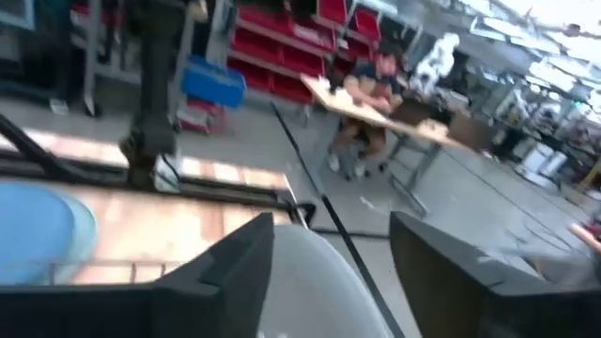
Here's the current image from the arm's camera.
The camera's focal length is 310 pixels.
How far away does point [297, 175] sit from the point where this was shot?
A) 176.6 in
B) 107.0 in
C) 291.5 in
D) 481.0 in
B)
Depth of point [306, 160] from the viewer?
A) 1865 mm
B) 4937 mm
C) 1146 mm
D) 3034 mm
D)
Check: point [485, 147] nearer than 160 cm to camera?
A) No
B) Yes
A)
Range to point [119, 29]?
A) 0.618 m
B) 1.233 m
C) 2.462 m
C)
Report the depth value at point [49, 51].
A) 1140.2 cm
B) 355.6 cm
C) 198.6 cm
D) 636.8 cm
C)
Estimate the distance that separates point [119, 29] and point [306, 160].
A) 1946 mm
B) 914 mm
A)
